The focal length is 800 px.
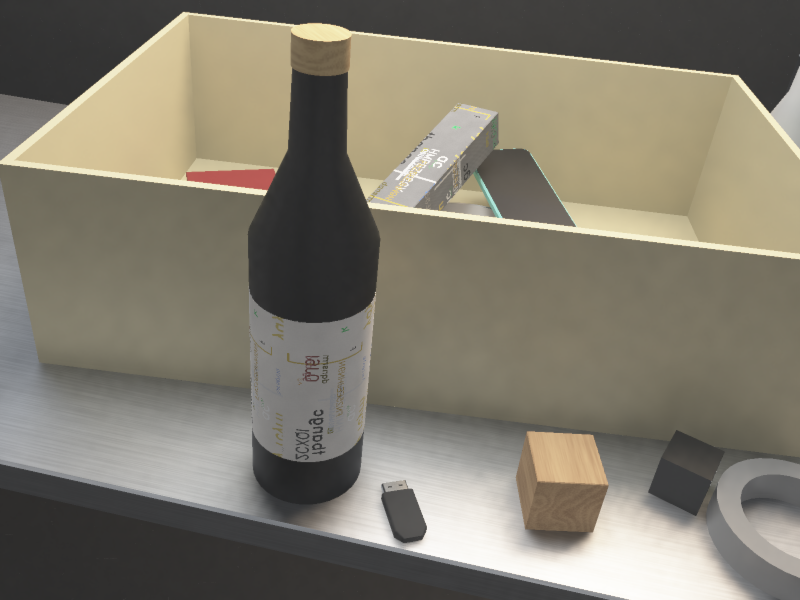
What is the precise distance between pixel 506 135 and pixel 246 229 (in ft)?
1.46

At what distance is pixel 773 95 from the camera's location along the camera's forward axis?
1.08 meters

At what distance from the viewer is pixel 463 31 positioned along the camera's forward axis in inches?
44.02

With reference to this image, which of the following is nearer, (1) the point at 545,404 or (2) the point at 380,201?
(1) the point at 545,404

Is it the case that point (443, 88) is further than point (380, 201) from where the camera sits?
Yes

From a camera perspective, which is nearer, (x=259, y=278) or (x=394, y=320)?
(x=259, y=278)

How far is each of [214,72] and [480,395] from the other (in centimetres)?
50.9

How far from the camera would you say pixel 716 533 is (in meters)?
0.53

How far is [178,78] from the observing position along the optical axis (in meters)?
0.85

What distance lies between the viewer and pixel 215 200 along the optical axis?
0.53 metres

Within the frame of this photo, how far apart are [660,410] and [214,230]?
35.3 centimetres

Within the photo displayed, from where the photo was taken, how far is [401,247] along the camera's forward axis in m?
0.54

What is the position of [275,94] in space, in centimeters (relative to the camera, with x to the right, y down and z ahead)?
(-14.0, -23.2, 89.9)

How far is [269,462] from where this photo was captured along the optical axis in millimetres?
521

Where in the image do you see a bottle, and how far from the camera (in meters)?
(312,289), 0.437 meters

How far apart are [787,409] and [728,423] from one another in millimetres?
42

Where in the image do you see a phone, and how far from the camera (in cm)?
[520, 189], 82.5 cm

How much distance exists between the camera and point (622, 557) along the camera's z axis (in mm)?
520

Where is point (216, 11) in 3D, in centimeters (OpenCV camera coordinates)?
(-27.0, -42.4, 117.2)
